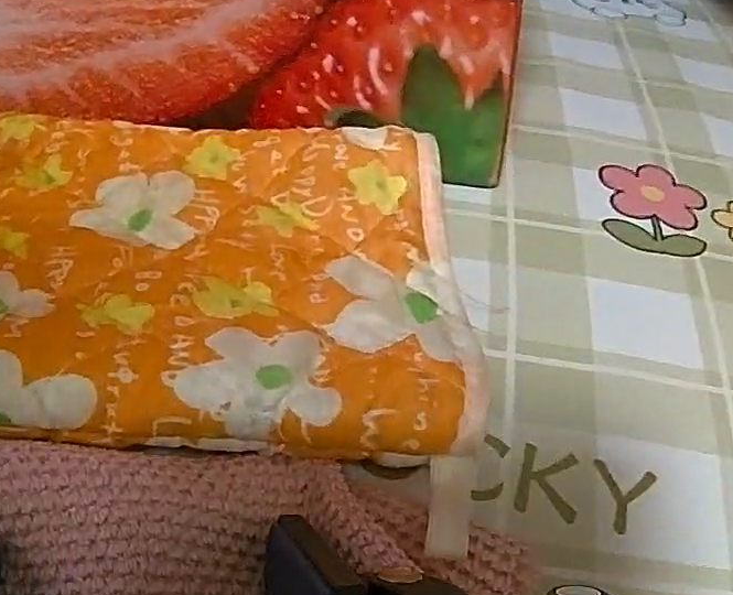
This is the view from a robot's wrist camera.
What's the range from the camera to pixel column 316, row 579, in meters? 0.104m or so.
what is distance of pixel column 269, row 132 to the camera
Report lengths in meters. Pixel column 269, row 132 sits about 0.254m away.
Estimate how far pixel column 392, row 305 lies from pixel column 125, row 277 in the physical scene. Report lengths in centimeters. About 6.6cm.
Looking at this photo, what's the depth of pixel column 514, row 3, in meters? That's 0.235m.
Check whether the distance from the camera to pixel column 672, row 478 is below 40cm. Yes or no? yes
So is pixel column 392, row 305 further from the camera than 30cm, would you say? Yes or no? no
